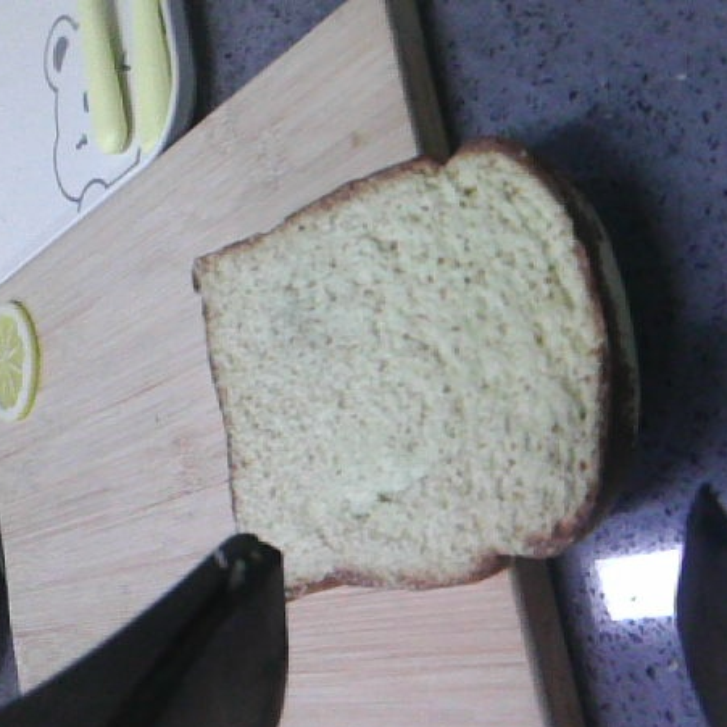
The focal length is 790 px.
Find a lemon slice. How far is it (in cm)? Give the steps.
Position in the image: (12, 363)
Edges: (12, 302), (12, 421)
Apparent span = 421 - 302 = 119 px
Real span ≈ 5.9 cm
Depth = focal length * real span / apparent span = 790 * 5.9 / 119 = 39.2 cm
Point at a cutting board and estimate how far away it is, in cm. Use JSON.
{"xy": [128, 486], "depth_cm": 33.3}
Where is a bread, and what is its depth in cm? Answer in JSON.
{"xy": [408, 371], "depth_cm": 20.8}
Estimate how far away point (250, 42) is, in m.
0.302
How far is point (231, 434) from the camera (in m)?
0.259
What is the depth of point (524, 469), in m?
0.187
